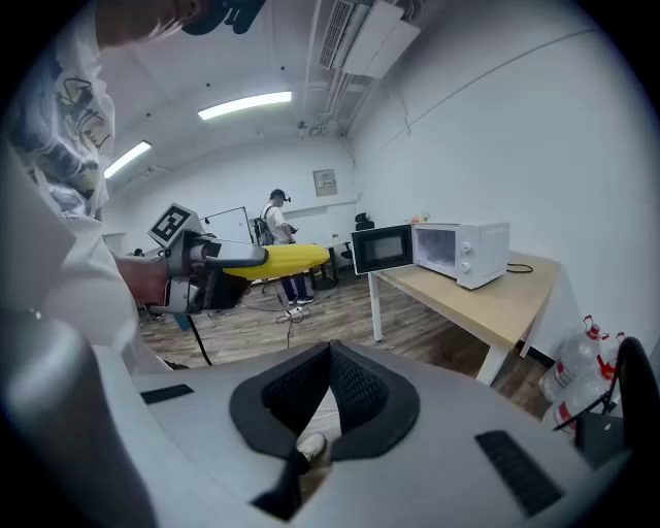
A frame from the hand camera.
farther of the corn near 285,258 and the microwave near 465,252 = microwave
farther of the spot at pixel 436,173 and the spot at pixel 288,292 = spot at pixel 288,292
farther of the spot at pixel 251,317 and the spot at pixel 323,322 = spot at pixel 251,317
